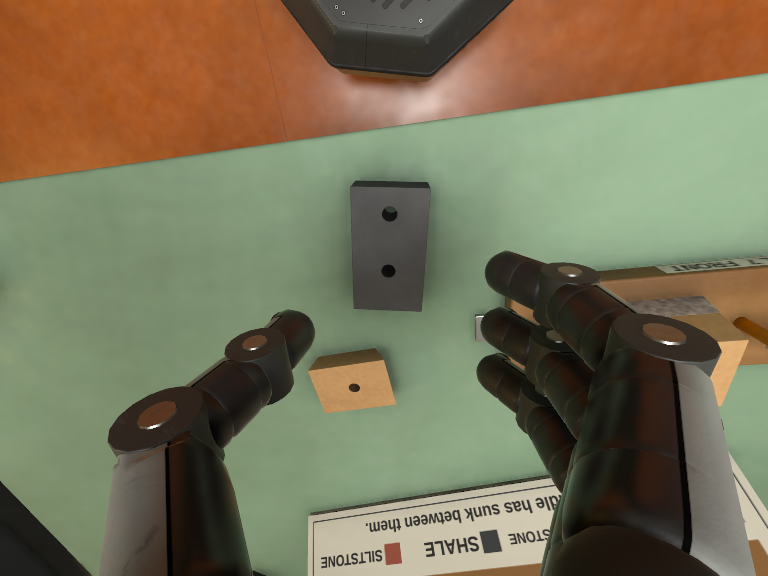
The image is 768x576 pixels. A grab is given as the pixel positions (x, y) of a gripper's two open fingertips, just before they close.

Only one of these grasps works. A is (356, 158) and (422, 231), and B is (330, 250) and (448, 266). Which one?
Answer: B

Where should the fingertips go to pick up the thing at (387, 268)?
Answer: [[340, 242], [439, 245]]

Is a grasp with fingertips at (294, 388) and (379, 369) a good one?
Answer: No

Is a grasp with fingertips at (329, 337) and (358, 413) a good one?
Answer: Yes

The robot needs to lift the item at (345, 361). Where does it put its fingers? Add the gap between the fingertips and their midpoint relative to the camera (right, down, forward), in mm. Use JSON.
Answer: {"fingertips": [[310, 388], [402, 363]], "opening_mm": 87, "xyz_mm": [-25, 76, 286]}

